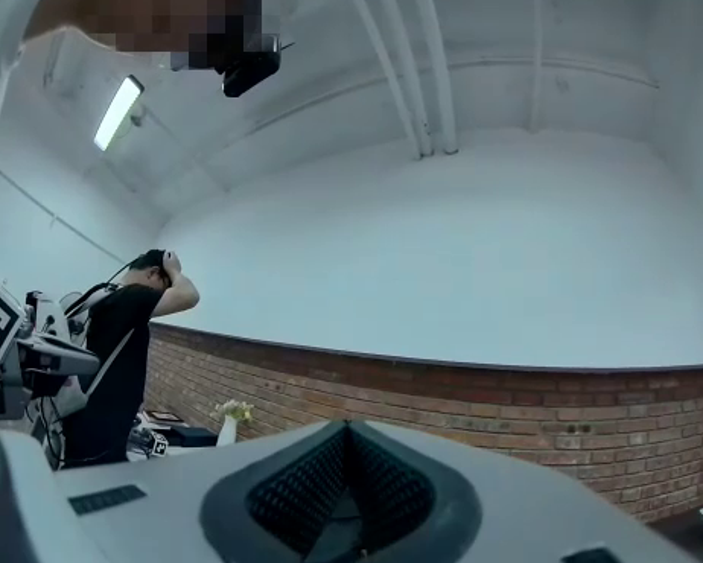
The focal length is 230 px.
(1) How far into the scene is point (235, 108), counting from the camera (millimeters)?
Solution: 1617 millimeters
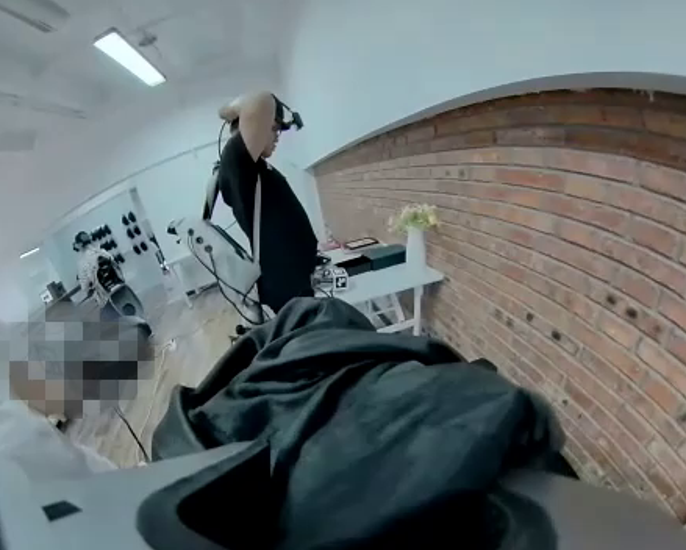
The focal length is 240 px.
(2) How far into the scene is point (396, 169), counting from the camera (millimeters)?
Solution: 1301 millimeters
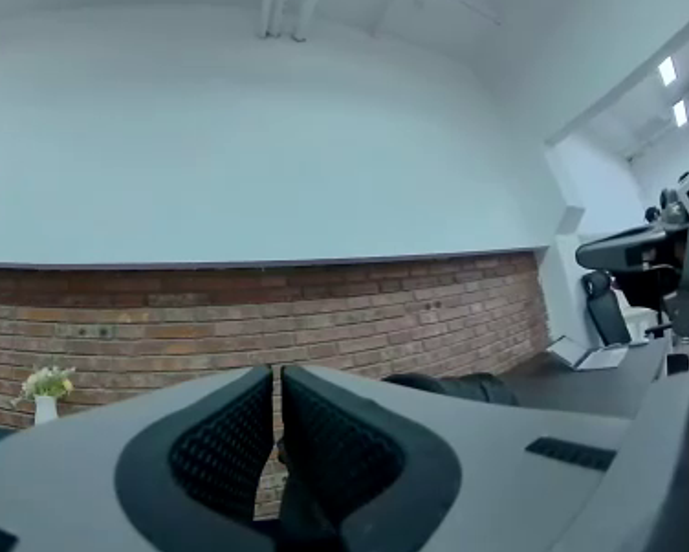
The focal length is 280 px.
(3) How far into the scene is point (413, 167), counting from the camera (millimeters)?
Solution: 1363 millimeters
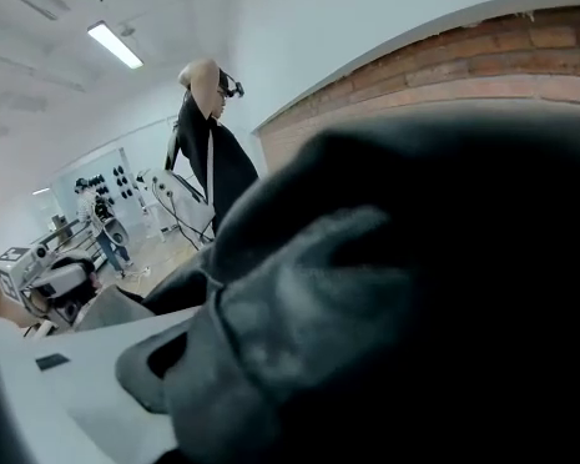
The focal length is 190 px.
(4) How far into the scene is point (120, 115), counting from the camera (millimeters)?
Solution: 2242 millimeters
